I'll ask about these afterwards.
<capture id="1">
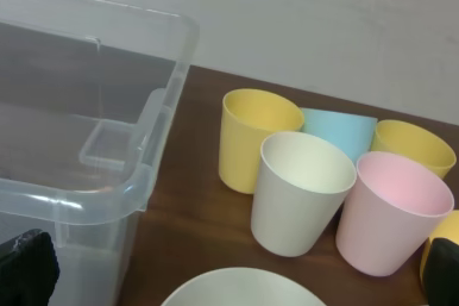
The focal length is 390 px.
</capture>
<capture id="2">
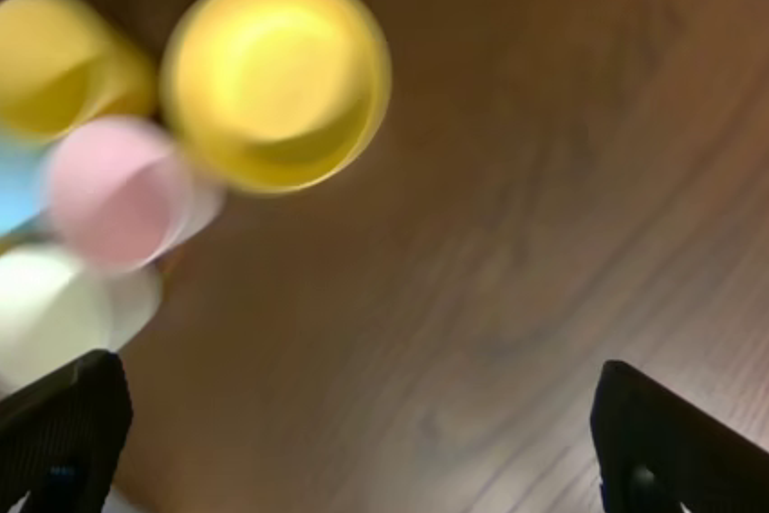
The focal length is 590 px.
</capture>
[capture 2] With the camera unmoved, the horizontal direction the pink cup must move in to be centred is right.
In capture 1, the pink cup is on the right.
